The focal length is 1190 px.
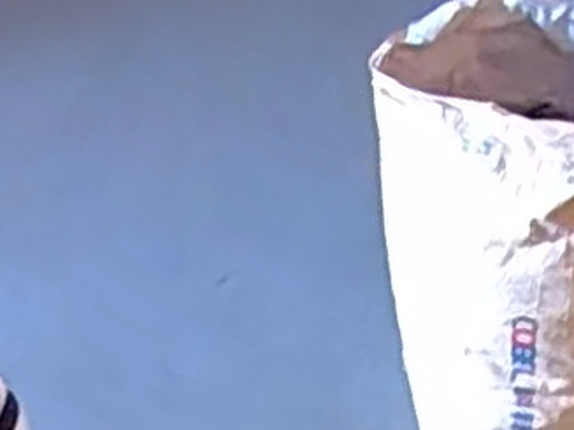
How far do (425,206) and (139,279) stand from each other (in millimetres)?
903

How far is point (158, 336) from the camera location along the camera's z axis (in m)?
2.070

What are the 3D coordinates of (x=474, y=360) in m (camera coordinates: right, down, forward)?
(0.238, 0.184, 1.489)

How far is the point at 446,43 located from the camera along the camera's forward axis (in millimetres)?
1439

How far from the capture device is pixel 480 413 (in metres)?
1.536

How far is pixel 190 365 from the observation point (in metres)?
2.022

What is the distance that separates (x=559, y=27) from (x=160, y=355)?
0.915m

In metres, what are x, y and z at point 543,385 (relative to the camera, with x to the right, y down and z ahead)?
(0.318, 0.211, 1.450)

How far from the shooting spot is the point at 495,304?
1.407 m

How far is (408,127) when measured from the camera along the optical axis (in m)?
1.404

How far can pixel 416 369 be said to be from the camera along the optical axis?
1582 millimetres

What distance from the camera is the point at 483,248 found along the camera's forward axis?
137.2 cm

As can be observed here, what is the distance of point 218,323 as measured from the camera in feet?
6.626

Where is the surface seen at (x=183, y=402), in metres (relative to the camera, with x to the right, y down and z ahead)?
(-0.172, 0.315, 2.008)
